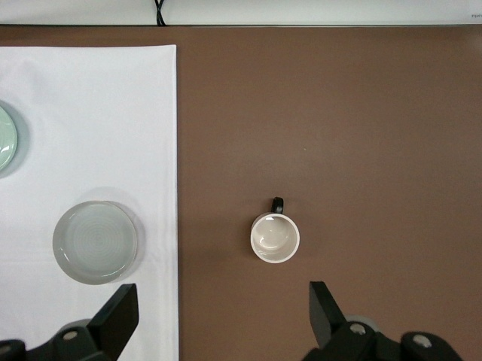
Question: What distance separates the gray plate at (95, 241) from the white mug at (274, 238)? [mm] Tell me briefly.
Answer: approx 400 millimeters

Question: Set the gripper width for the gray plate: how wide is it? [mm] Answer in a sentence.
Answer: It measures about 187 millimeters.

